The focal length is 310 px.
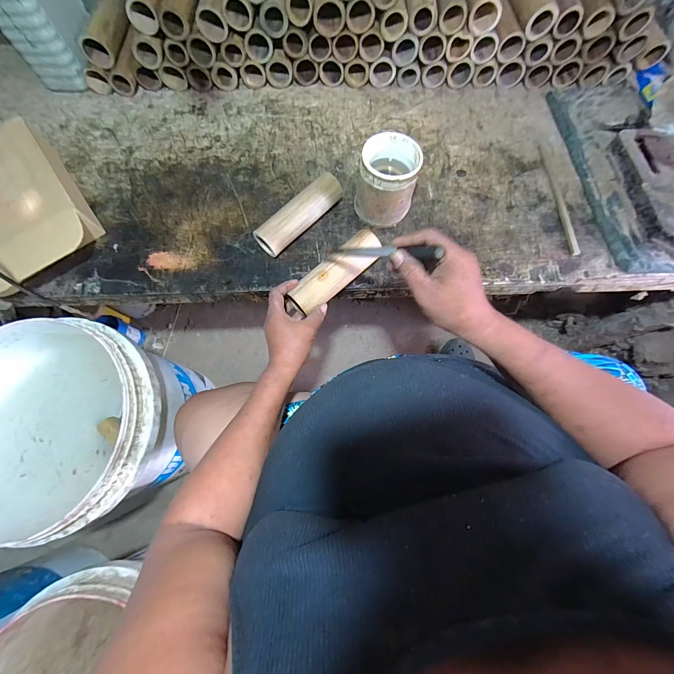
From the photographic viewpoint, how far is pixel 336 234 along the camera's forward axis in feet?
1.94

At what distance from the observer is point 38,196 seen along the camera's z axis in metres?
0.54

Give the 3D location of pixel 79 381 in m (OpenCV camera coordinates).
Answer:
(-0.706, 0.123, 0.849)

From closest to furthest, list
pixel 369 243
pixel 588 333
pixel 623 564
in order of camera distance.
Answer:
pixel 623 564 < pixel 369 243 < pixel 588 333

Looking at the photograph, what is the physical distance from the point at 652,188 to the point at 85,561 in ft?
5.17

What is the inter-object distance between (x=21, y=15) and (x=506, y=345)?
3.321 ft

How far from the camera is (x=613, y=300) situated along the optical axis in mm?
863

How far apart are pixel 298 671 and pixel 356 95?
0.91 m

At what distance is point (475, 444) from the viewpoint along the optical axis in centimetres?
27.8

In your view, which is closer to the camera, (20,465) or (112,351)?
(112,351)

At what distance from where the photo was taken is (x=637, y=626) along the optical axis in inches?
6.32

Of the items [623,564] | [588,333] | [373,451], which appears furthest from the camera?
[588,333]

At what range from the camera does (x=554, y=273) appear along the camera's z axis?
0.55 m

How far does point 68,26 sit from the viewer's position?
0.64 metres

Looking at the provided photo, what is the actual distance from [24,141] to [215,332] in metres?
0.66

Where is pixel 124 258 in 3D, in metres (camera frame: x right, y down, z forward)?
(-0.403, -0.149, 0.587)

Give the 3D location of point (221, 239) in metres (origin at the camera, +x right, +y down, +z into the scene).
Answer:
(-0.221, -0.186, 0.594)

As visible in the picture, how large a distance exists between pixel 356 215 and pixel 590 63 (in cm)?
63.3

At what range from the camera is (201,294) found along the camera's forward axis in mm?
577

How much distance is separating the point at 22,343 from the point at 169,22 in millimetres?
710

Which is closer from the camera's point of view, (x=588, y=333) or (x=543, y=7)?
(x=543, y=7)

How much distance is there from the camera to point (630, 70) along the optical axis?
0.68 meters

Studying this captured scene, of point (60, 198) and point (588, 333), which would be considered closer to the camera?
point (60, 198)
